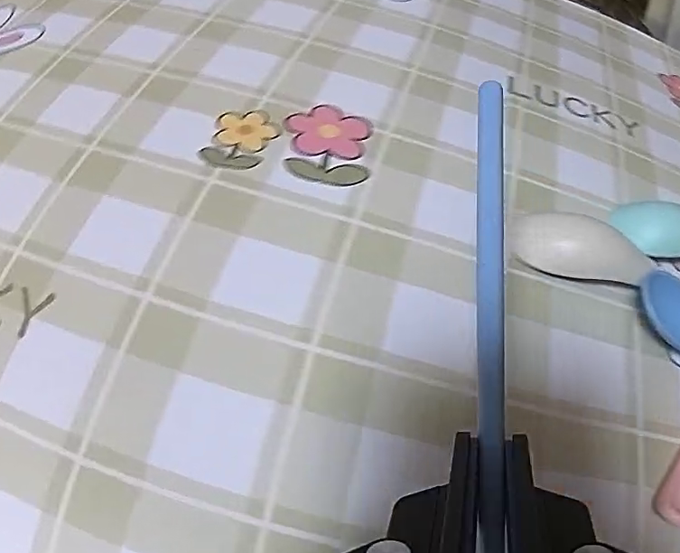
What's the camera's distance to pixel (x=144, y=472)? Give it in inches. 6.5in
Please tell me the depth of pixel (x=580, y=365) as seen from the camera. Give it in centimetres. 20.7cm
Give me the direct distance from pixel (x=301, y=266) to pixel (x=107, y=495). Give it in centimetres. 11.2cm
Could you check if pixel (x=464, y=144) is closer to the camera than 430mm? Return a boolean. True
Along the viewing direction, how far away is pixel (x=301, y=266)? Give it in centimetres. 21.7cm
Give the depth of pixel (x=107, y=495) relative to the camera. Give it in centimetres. 15.8cm
